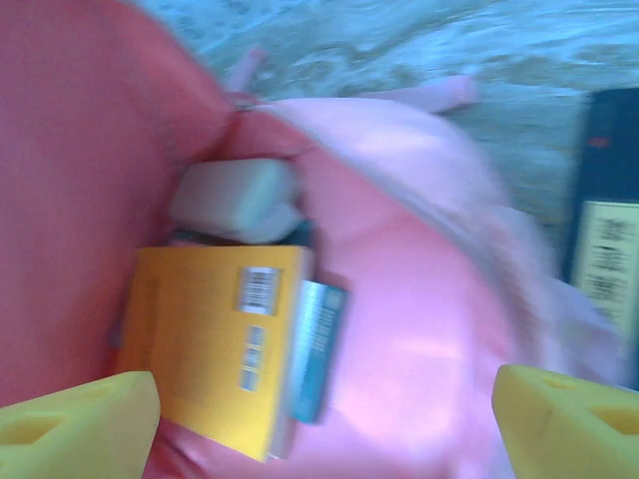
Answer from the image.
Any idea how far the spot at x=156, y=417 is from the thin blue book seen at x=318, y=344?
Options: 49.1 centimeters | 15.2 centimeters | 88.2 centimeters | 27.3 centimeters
15.2 centimeters

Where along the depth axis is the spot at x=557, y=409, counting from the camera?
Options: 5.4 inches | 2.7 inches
2.7 inches

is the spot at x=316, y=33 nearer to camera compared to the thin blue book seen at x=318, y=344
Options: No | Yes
No

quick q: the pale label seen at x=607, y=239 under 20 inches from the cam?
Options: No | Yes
Yes

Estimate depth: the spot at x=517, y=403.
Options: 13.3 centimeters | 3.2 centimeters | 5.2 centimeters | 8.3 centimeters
8.3 centimeters

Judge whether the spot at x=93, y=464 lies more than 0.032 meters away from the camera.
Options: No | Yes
Yes

